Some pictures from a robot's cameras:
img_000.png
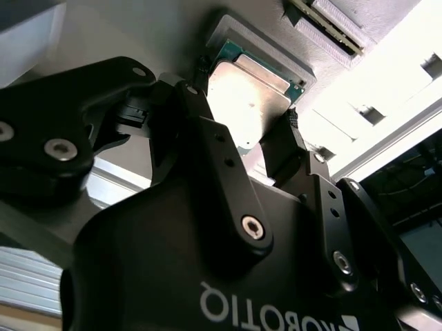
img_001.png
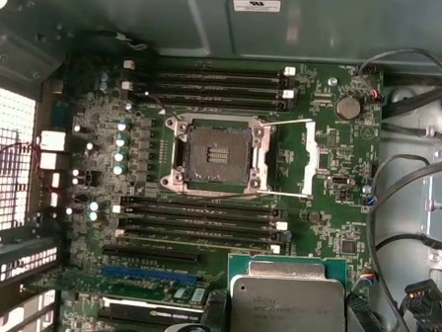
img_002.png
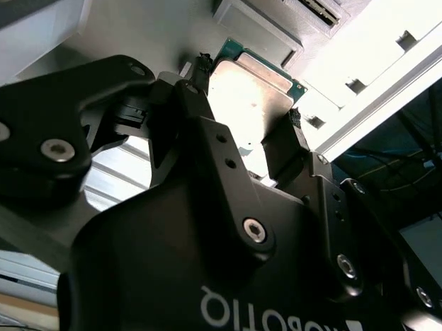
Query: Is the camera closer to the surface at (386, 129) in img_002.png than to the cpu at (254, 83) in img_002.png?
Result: no
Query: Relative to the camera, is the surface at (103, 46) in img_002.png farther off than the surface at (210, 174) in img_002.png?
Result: yes
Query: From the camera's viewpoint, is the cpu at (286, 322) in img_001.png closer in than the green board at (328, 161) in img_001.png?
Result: yes
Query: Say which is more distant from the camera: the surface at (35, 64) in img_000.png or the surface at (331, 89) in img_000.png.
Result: the surface at (331, 89) in img_000.png
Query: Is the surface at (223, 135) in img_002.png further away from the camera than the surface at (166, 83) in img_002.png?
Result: no
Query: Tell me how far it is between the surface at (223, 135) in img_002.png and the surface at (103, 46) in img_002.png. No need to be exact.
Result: around 6 inches
